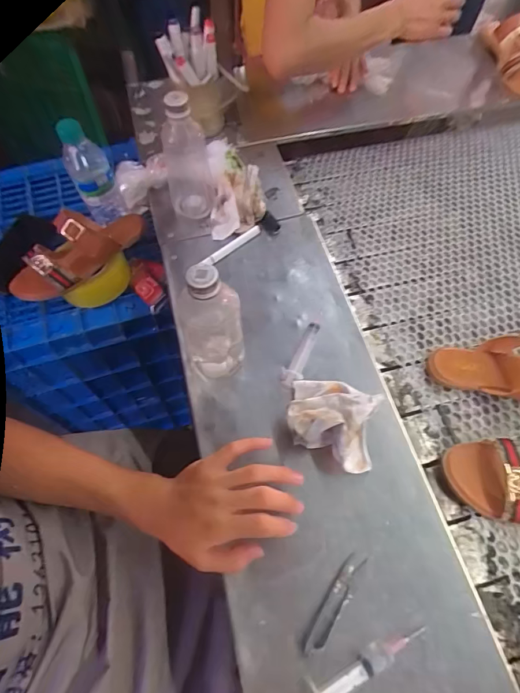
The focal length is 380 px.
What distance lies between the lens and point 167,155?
0.602 metres

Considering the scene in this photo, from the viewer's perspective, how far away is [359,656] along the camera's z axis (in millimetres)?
363

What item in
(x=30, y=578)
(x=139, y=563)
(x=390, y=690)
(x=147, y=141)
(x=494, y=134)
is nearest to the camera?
(x=390, y=690)

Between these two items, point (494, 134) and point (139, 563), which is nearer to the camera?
point (139, 563)

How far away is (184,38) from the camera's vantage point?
0.602m

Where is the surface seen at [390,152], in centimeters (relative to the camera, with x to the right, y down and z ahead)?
(26.0, -38.8, 76.8)

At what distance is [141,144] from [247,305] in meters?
0.416

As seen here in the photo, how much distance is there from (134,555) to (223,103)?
0.748m

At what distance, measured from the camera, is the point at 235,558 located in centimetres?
38.4

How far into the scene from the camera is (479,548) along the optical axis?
435mm

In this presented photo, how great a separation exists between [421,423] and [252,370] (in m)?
0.230

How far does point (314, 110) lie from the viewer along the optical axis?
0.730 metres

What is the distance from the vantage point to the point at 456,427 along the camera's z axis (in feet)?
1.626

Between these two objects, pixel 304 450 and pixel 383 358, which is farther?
pixel 383 358

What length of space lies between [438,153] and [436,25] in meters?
0.210

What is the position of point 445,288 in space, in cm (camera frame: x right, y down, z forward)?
(28.6, -9.0, 59.4)

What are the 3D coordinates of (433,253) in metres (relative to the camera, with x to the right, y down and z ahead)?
(0.286, -0.154, 0.633)

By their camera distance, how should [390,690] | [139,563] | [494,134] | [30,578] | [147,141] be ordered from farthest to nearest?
[494,134] > [147,141] > [139,563] > [30,578] > [390,690]

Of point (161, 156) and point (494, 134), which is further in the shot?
point (494, 134)

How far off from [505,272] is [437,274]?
0.109m

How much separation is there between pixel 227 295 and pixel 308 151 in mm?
502

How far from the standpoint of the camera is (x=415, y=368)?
0.531 m

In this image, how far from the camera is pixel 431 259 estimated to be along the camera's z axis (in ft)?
2.058
